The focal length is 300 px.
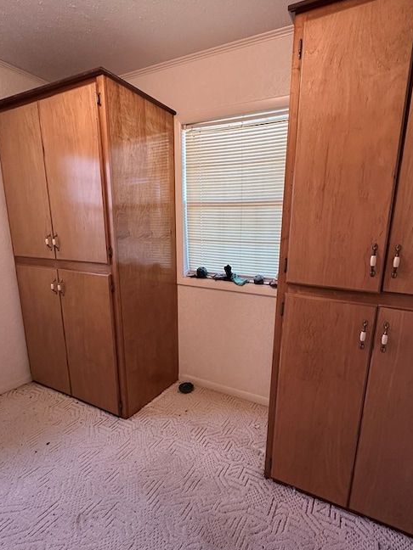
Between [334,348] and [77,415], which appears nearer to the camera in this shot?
[334,348]

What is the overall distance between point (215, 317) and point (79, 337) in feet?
3.25

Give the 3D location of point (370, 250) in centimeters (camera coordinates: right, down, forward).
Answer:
(65, -9, 113)

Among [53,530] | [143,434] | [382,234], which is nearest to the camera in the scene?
[382,234]

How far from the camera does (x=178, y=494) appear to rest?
1460 millimetres

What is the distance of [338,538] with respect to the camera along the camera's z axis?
1.20m

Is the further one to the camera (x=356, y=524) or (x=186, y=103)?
(x=186, y=103)

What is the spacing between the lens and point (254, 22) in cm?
177

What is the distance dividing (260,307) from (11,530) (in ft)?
5.74

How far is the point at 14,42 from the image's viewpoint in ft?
6.82

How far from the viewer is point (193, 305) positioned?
241cm

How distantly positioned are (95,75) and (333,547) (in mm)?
2601

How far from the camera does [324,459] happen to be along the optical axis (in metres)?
1.32

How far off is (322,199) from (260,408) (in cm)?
164

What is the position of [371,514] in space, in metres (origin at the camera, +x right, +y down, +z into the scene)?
(0.77, 1.12, 1.25)

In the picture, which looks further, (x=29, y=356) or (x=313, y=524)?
(x=29, y=356)

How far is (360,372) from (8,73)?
303 centimetres

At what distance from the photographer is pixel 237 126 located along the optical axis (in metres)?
2.09

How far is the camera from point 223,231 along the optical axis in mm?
2254

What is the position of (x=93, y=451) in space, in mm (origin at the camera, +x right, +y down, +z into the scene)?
(-676, 1076, 1767)

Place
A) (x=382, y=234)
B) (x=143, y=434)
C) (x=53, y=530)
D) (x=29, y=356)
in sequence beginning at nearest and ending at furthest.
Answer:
1. (x=382, y=234)
2. (x=53, y=530)
3. (x=143, y=434)
4. (x=29, y=356)

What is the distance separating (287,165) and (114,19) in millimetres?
1380

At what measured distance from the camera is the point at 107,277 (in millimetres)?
1922
